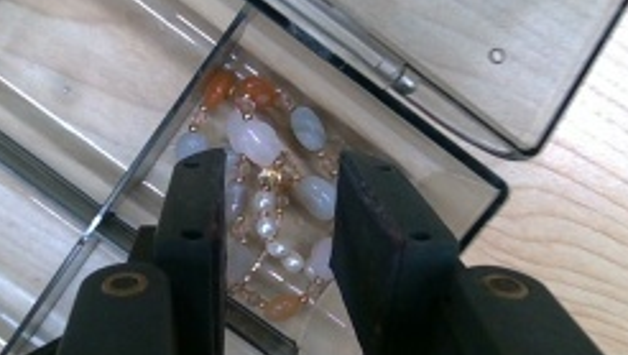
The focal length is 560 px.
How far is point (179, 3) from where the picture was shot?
14.1 cm

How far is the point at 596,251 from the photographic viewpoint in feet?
0.532

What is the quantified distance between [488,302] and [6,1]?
5.36 inches

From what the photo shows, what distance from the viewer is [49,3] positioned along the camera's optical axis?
13.8cm

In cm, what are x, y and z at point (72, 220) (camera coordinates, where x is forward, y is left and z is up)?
(14.7, 6.7, -1.2)

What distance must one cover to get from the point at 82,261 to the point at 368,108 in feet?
0.292

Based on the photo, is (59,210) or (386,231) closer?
(386,231)

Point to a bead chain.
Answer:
(264, 195)

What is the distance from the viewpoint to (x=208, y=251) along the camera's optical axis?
0.239 ft

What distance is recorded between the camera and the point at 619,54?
15.5 centimetres

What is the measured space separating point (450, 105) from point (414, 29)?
0.072 ft

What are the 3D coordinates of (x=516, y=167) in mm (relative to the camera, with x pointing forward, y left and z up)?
(156, -53, 3)

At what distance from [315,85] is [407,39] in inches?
1.04

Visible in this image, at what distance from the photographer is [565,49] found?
0.154 metres

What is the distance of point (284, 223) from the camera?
0.490 ft

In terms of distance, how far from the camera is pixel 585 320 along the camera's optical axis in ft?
0.541
